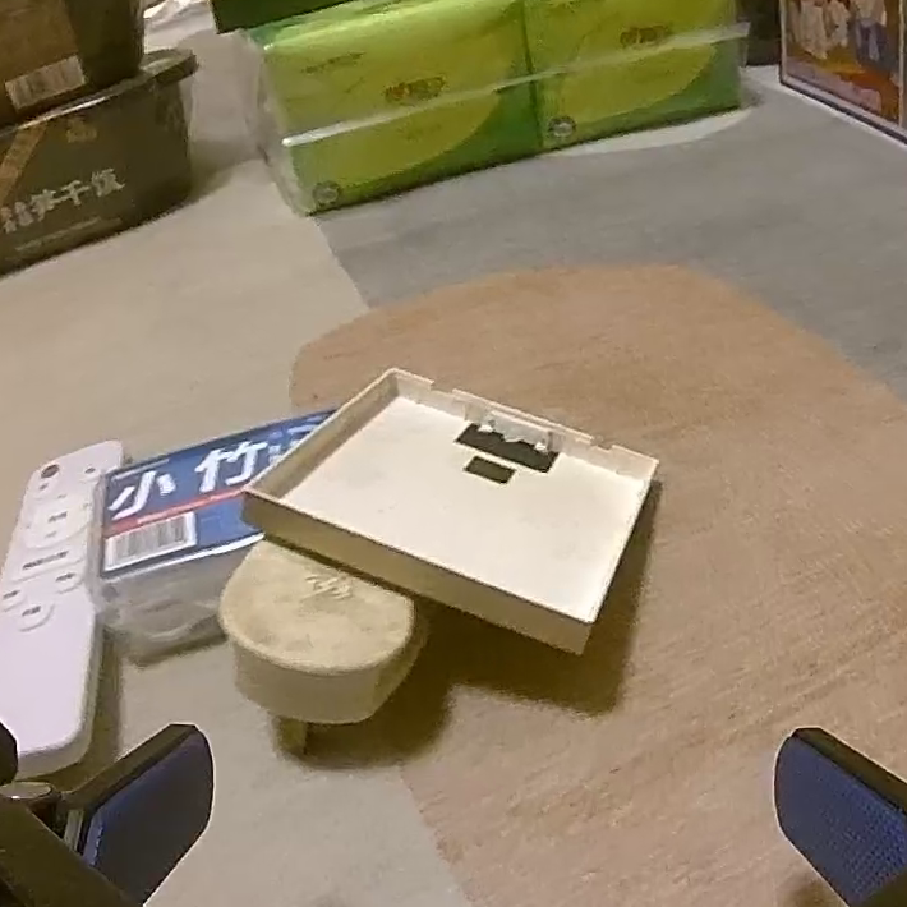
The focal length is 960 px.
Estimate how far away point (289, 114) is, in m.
0.43
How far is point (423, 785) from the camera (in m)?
0.21
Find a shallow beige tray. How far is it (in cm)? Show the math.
Position in the image: (385, 493)
Edges: (303, 442), (620, 558)
Span in the image = sqrt((620 - 303)^2 + (558 - 442)^2) = 338 px
Physical span ≈ 8.6 cm
Depth = focal length * physical span / span in the image = 960 * 8.6 / 338 = 24.4 cm
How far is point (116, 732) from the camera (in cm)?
23.6
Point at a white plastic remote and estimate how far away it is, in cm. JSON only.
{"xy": [37, 654], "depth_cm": 23.6}
